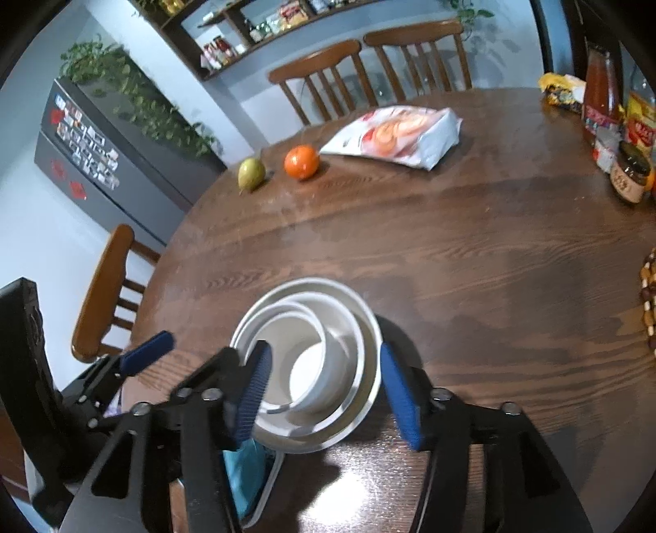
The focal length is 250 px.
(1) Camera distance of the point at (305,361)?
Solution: Somewhere near 22.9 cm.
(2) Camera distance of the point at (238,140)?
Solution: Somewhere near 122.7 cm.
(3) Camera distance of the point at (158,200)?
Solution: Somewhere near 107.2 cm.
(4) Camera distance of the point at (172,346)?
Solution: Somewhere near 19.1 cm.
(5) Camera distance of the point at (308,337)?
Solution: Somewhere near 22.9 cm.
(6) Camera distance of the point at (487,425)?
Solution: Somewhere near 6.2 cm.
